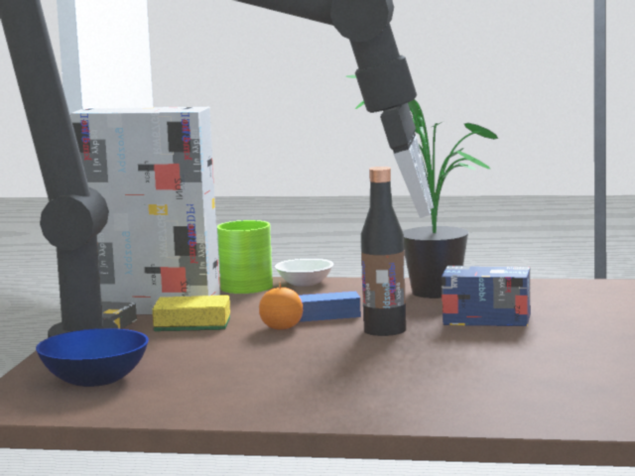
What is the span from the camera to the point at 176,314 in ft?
7.348

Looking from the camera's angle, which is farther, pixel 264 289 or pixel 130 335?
pixel 264 289

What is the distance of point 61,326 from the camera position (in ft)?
7.079

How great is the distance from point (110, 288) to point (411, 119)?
0.565 meters

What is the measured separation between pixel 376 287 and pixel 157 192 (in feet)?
1.210

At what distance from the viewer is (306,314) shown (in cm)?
226.8

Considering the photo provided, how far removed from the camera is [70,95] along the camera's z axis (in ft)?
13.633

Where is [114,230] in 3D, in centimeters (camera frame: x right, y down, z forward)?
(-30.1, -1.1, 232.6)

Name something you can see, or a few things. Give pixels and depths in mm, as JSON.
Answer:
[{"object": "box", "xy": [152, 200], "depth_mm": 2303}, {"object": "bottle", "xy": [382, 261], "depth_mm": 2154}]

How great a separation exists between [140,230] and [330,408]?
56.5 centimetres

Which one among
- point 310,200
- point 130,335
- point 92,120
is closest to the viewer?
point 130,335

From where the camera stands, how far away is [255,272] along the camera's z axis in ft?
8.025

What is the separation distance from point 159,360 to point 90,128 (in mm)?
399

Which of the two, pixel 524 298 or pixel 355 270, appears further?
pixel 355 270

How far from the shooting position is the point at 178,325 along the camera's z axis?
2243mm

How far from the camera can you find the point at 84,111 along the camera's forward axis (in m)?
2.316

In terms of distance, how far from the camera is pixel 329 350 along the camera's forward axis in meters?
2.116

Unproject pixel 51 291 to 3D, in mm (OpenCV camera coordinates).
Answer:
(-918, 183, 5407)
